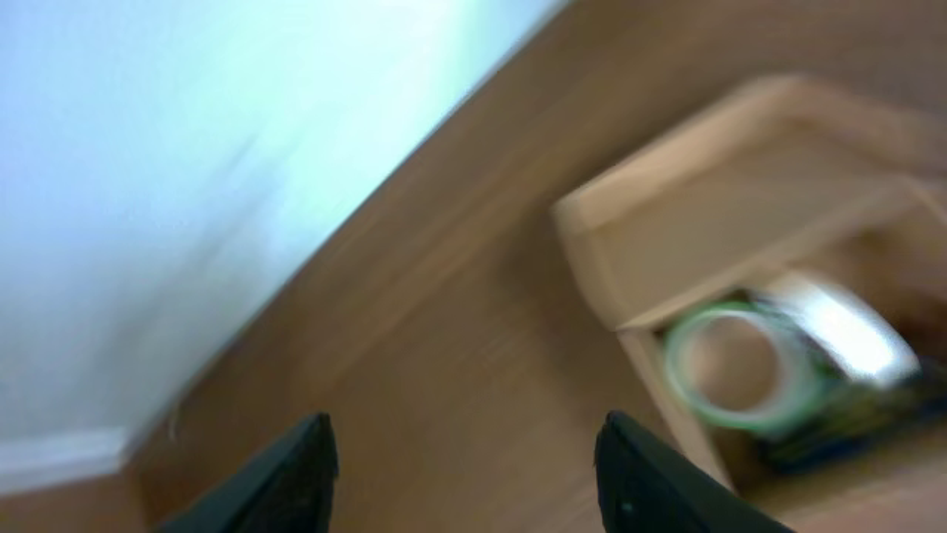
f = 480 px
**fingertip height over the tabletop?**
35.1 cm

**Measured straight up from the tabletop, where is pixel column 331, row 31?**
17.7 cm

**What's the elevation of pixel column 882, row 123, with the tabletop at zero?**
0.0 cm

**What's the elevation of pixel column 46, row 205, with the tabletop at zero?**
26.3 cm

